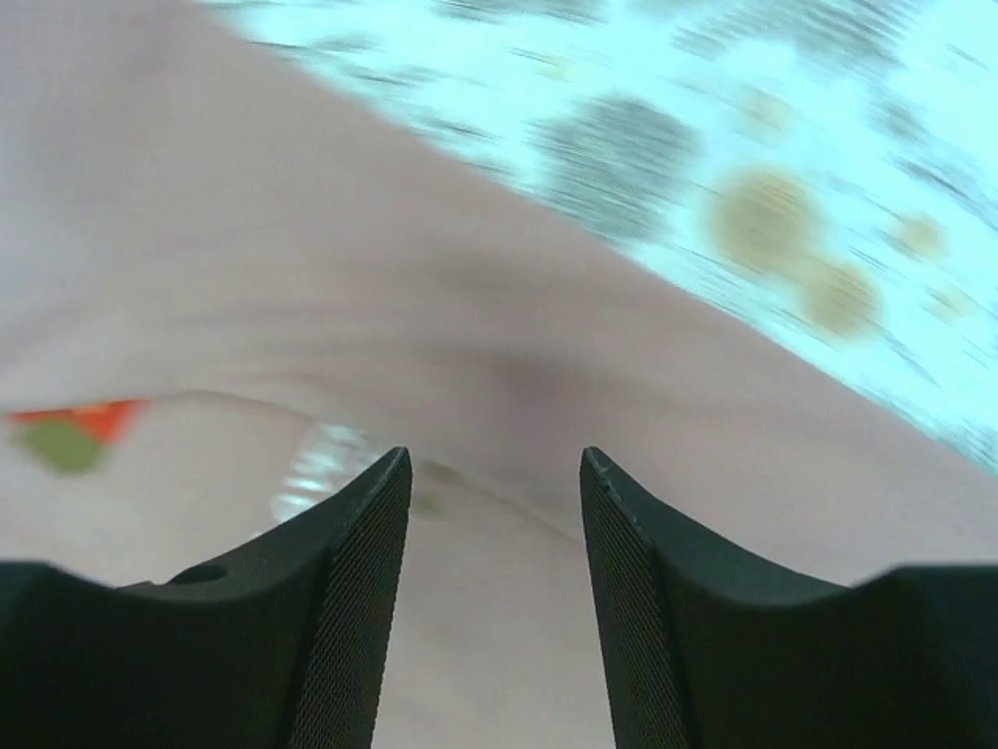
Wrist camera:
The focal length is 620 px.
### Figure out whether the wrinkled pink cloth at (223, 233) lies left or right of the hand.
left

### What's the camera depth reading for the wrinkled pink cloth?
about 240 millimeters

